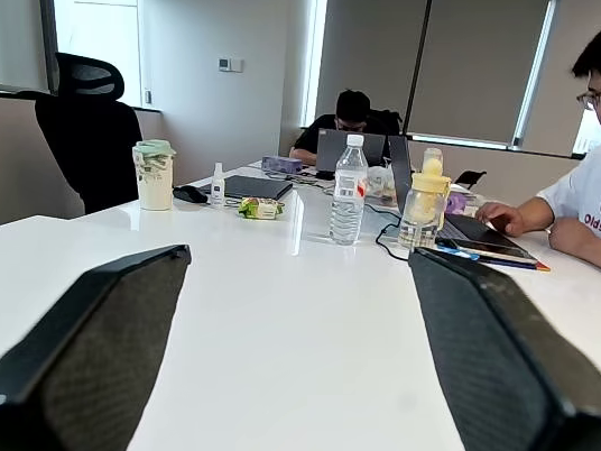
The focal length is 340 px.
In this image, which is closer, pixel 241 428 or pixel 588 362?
pixel 588 362

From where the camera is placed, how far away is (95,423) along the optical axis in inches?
2.30

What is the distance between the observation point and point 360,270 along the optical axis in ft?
1.781

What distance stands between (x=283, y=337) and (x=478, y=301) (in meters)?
0.314

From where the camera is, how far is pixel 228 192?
0.819 m

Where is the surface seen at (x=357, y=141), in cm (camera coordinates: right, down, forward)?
(10.9, -16.0, 65.7)

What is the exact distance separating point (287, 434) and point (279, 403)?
29 millimetres

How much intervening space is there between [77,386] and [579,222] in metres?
1.014

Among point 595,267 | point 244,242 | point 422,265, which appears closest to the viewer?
point 422,265

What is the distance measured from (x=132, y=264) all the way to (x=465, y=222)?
3.215ft

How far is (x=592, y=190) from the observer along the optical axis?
79.3 cm

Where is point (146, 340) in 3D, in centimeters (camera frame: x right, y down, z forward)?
(-3.4, 2.5, 7.5)

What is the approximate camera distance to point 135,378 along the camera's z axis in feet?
0.230

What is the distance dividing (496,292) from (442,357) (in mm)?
23

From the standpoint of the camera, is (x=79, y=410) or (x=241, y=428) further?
(x=241, y=428)

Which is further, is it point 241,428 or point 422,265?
point 241,428

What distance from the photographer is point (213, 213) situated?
68.2cm

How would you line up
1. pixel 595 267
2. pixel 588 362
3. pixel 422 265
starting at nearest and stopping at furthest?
pixel 588 362
pixel 422 265
pixel 595 267

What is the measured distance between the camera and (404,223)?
726 mm

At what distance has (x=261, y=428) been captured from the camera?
0.820 ft

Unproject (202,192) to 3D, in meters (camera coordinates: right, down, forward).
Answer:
(-0.228, -0.076, 0.801)

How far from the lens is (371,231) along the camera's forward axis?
72.8cm

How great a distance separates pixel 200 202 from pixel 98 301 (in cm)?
69.3
